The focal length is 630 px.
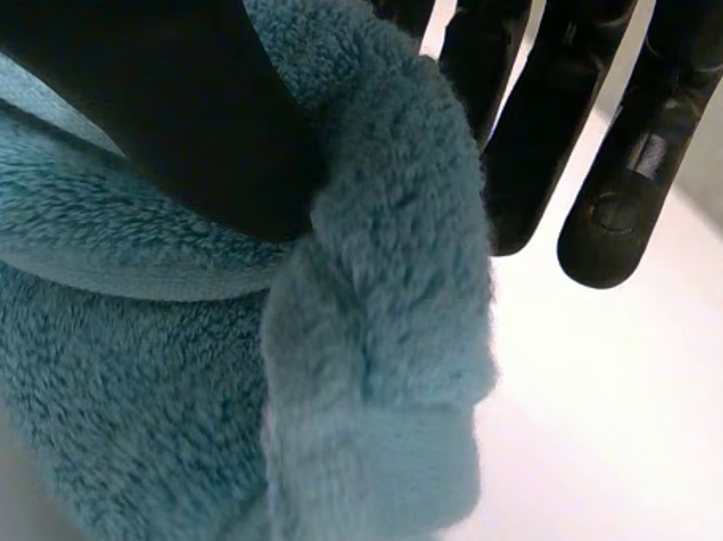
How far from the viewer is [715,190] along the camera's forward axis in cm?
57.9

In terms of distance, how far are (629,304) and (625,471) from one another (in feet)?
0.44

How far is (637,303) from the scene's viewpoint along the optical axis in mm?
377

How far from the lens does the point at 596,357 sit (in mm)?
308

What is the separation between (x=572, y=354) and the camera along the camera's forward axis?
11.67 inches

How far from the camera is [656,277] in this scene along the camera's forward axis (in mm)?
424

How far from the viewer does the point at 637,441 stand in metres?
0.28

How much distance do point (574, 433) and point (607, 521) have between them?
0.120 ft

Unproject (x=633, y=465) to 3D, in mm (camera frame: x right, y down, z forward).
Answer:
(120, 87, 270)

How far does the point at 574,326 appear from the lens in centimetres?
31.3

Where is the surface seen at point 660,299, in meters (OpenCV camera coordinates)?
(0.197, 0.019, 0.401)

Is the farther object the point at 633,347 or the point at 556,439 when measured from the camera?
the point at 633,347

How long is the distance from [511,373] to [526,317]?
0.142ft

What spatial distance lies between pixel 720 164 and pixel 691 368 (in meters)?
0.30

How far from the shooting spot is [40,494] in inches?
5.72
